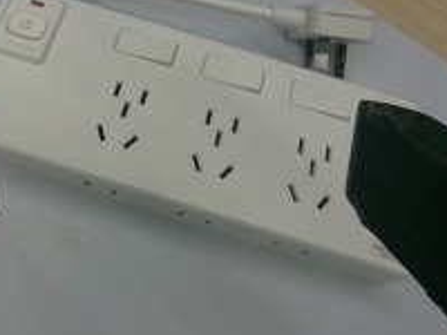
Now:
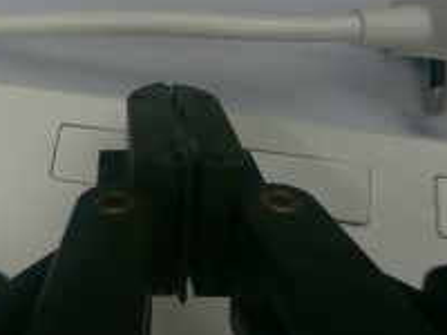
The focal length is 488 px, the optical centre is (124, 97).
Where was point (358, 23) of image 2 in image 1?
[271, 11]
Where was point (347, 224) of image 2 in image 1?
[250, 92]
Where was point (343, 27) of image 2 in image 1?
[264, 12]
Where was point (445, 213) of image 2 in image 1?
[295, 95]
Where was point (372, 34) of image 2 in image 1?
[277, 17]
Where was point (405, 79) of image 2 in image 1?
[294, 52]
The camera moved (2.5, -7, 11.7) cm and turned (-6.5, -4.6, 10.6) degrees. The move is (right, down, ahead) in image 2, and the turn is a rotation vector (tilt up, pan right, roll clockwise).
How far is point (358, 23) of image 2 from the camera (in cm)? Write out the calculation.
Same point in image 1: (271, 11)
Lens distortion: small
Corrected for the turn = (271, 11) rotated by (6.5, 4.6, -10.6) degrees = (295, -82)
Disparity in y = -82 − 23 = -105 px
Pixels from centre = -82 − 97 = -179 px
Depth = (focal length × move down − pixels from centre × move ahead) ÷ disparity = (488 × (-7) − (-179) × 11.7) ÷ (-105) = (-3416 − (-2094.3)) ÷ (-105) = -1321.7 ÷ (-105) = 12.6 cm
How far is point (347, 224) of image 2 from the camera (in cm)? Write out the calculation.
Same point in image 1: (250, 92)
Lens distortion: small
Corrected for the turn = (250, 92) rotated by (6.5, 4.6, -10.6) degrees = (286, 8)
Disparity in y = 8 − 224 = -216 px
Pixels from centre = 8 − 97 = -89 px
Depth = (focal length × move down − pixels from centre × move ahead) ÷ disparity = (488 × (-7) − (-89) × 11.7) ÷ (-216) = (-3416 − (-1041.3)) ÷ (-216) = -2374.7 ÷ (-216) = 11.0 cm
